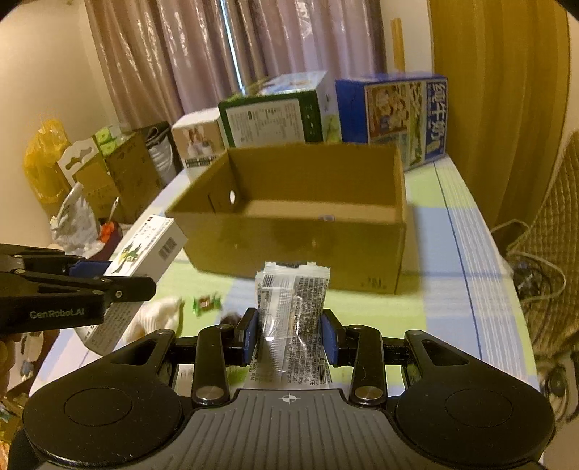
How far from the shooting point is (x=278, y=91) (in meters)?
0.457

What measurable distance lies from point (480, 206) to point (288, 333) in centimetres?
90.3

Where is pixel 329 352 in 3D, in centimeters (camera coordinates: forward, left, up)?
(10.3, -1.6, -4.1)

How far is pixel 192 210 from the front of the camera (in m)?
0.438

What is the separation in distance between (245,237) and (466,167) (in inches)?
27.75

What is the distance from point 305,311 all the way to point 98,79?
2260mm

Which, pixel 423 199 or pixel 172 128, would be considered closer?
pixel 423 199

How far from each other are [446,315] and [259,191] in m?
0.430

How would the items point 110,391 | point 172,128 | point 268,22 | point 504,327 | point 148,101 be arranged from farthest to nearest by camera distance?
point 148,101 → point 268,22 → point 172,128 → point 504,327 → point 110,391

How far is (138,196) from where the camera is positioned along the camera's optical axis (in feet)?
4.174

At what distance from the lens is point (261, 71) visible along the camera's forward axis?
1267 mm

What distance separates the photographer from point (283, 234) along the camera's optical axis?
333 millimetres

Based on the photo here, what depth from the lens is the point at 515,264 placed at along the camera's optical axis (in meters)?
0.684

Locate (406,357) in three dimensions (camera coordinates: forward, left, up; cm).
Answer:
(8.1, -4.0, -3.6)

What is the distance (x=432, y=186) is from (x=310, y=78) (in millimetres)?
367

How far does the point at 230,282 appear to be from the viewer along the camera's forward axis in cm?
43.5

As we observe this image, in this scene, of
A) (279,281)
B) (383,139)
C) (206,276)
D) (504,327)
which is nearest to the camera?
(279,281)

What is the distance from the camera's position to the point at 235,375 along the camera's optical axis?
27.6 centimetres

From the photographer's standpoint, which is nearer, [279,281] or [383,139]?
[279,281]

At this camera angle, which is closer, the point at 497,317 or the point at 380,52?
the point at 497,317

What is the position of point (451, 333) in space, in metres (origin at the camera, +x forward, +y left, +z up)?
(0.299, -0.213, -0.109)

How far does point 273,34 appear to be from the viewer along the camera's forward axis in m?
1.113

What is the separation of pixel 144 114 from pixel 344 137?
68.30 inches
